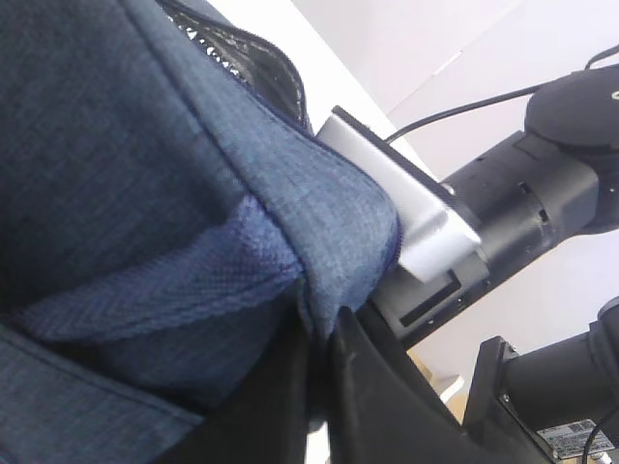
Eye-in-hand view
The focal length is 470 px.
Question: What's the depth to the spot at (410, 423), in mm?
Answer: 70 millimetres.

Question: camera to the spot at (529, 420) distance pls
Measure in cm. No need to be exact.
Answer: 38 centimetres.

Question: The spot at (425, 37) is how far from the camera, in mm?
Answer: 996 millimetres.

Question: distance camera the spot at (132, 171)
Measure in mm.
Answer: 88 millimetres.

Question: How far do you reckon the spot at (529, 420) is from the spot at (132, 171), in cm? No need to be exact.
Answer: 40 centimetres.

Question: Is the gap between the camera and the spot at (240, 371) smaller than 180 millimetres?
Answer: Yes.

